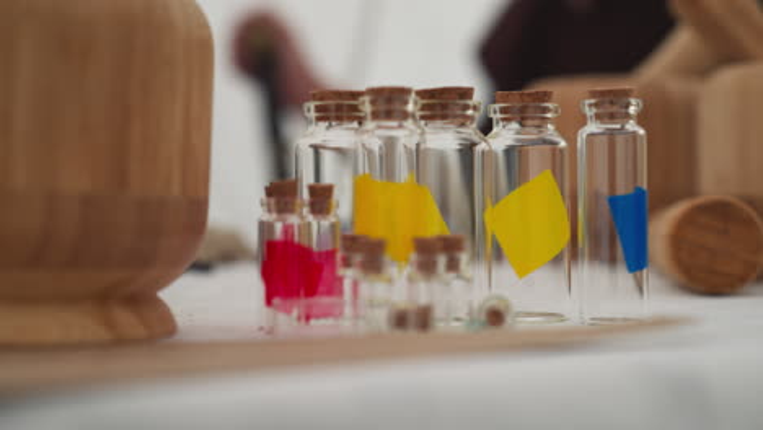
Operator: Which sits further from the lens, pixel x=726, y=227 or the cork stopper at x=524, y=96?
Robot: pixel x=726, y=227
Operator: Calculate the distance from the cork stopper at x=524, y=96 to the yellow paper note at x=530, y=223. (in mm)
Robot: 41
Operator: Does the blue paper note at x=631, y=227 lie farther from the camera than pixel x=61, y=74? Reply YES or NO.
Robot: YES
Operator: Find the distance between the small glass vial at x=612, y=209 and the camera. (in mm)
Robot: 496
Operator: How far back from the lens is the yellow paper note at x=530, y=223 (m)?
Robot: 0.490
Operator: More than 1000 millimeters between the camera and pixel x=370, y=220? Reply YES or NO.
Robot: NO
